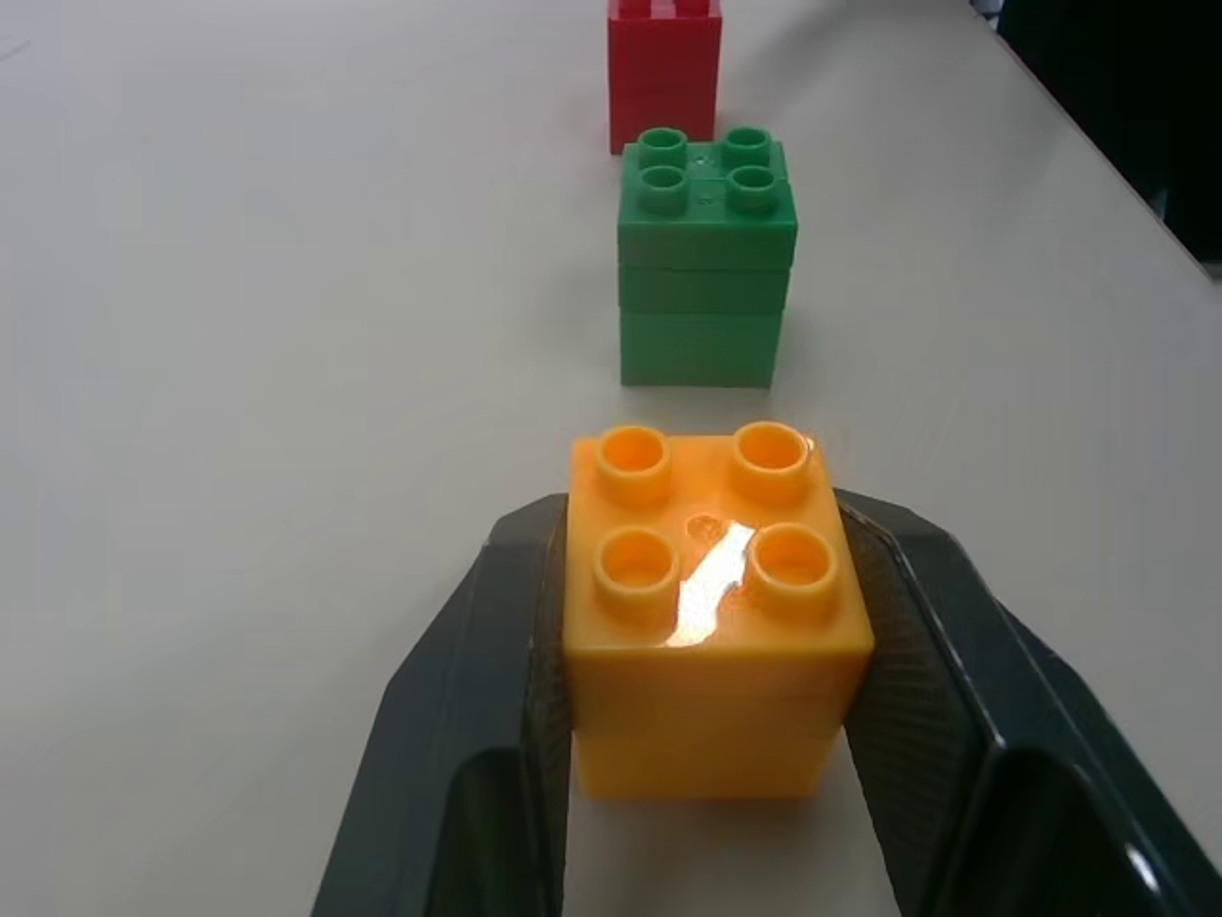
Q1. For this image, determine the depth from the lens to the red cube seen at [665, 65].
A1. 199 mm

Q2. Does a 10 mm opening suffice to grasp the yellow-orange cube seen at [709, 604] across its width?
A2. no

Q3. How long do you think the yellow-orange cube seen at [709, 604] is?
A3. 43 mm

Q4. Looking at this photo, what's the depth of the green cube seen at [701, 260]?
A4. 130 mm

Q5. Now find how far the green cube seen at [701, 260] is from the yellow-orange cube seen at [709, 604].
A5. 73 mm

